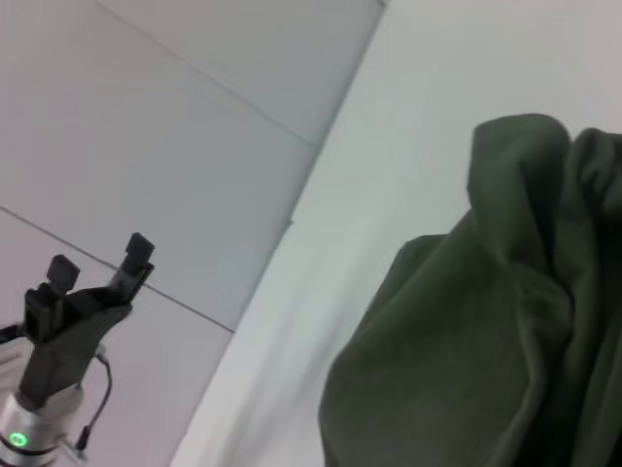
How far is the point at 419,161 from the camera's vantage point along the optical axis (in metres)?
0.61

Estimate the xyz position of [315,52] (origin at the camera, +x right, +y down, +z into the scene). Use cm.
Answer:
(-0.2, -36.7, 118.4)

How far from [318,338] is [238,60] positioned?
0.67 metres

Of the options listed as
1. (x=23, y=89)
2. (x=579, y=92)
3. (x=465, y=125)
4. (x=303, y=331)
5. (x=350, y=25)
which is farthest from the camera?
(x=350, y=25)

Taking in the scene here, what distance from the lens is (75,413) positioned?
1.901ft

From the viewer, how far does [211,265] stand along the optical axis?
959mm

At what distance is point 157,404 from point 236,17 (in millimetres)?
711

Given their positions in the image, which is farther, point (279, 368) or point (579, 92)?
point (279, 368)

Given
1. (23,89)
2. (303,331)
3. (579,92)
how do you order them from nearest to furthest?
(579,92) → (303,331) → (23,89)

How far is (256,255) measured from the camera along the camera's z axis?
39.43 inches

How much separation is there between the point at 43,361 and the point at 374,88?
67.6 centimetres

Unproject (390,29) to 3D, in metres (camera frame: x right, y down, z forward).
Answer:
(0.141, -0.392, 1.129)

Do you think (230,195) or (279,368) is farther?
(230,195)

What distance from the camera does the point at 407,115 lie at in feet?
2.40

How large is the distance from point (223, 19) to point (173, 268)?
0.49 m

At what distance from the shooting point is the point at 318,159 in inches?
43.32

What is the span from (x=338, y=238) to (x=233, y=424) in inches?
9.92

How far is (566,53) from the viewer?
450mm

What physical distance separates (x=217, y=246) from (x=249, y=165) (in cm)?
16.5

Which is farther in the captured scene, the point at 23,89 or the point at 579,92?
the point at 23,89

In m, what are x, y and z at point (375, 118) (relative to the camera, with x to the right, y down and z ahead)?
(0.088, -0.174, 0.875)

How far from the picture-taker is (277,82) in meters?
1.12

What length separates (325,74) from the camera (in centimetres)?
118.0
